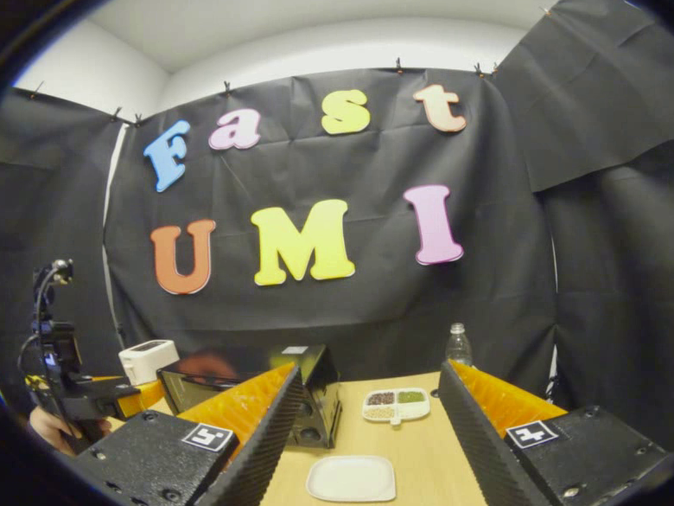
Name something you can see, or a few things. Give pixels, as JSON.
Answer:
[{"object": "white rectangular plate", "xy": [352, 479]}]

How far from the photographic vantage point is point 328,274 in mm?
915

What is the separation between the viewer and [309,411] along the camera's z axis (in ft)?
1.318

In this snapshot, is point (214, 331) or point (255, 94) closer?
point (214, 331)

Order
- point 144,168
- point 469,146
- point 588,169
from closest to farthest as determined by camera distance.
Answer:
point 588,169
point 469,146
point 144,168

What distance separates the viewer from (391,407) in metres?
0.547

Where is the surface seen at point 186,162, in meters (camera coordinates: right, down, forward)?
(-0.653, -0.436, 0.990)

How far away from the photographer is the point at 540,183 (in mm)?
807

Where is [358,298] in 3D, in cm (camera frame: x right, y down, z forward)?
(6.8, 16.9, 88.5)

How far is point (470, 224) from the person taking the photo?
34.68 inches

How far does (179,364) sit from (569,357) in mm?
1219

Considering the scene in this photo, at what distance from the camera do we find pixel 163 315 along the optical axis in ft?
3.027

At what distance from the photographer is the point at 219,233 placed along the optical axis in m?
0.963

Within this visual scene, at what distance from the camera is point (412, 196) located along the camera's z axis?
35.84 inches

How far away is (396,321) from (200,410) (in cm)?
83.4

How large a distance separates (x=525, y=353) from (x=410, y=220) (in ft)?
2.362

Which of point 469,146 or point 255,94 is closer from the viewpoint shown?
point 469,146

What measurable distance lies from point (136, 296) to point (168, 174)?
1.939ft
